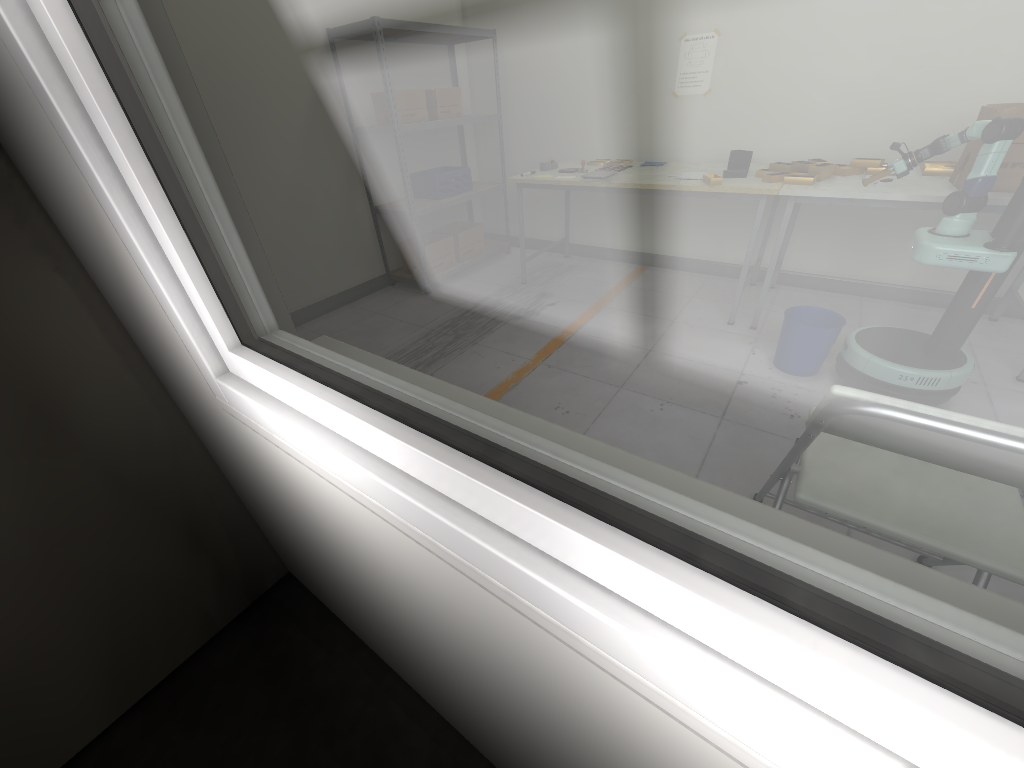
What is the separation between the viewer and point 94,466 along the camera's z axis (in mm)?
833

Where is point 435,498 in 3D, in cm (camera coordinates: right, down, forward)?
(-7.3, 10.9, 38.9)

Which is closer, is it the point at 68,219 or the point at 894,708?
the point at 894,708

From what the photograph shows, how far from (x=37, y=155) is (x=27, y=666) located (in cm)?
99.7

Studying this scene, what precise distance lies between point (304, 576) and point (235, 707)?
315mm

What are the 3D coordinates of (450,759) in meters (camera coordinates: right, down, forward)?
(-0.137, 0.839, 0.914)

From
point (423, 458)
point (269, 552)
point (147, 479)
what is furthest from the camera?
point (269, 552)

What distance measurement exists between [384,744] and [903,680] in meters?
1.116

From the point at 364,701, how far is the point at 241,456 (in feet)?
2.313

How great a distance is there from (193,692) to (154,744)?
0.107 m

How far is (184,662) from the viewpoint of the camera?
3.659ft

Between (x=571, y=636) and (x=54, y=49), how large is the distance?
0.717 meters

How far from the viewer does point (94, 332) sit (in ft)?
2.548

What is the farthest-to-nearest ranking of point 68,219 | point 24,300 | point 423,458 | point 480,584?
point 24,300, point 68,219, point 480,584, point 423,458

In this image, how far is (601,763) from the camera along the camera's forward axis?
456 mm

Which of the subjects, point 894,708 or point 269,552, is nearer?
point 894,708

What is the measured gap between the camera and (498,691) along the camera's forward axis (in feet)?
1.827

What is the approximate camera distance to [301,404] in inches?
19.39

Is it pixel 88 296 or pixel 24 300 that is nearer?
pixel 24 300

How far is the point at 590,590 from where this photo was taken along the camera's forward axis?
0.308 meters

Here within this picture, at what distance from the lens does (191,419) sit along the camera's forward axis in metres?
0.908

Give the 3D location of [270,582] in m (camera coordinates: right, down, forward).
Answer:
(-0.743, 0.611, 1.259)

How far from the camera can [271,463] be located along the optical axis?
0.661m
